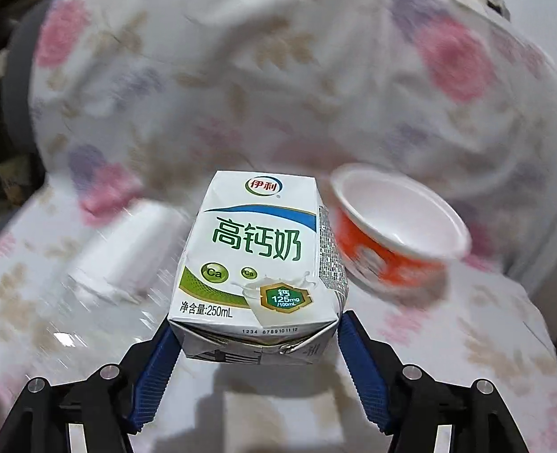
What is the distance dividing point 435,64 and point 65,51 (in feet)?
1.456

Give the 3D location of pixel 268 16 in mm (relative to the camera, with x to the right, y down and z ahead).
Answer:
(-5, -205, 209)

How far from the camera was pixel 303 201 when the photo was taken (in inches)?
5.57

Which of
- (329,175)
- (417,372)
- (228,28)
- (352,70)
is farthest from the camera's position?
(329,175)

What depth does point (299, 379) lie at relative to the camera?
0.167 m

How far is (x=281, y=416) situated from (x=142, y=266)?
172 mm

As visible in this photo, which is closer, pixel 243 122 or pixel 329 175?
pixel 243 122

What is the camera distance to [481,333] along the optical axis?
21.1cm

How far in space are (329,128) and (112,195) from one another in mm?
271

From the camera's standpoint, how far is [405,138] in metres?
0.269

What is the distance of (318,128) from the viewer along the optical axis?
0.896 feet

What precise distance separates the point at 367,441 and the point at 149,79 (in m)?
0.367

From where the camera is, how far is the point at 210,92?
0.247m

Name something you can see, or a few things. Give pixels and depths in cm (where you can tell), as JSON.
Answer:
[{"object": "flowered cloth", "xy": [211, 76], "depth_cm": 23.8}, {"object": "blurred white cup", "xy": [128, 251]}, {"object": "orange bowl", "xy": [394, 233]}]

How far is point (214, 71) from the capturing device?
0.235 m

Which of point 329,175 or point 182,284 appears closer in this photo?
point 182,284

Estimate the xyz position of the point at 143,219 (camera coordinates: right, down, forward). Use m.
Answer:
(-0.121, -0.008, 0.225)

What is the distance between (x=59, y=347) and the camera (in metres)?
0.150
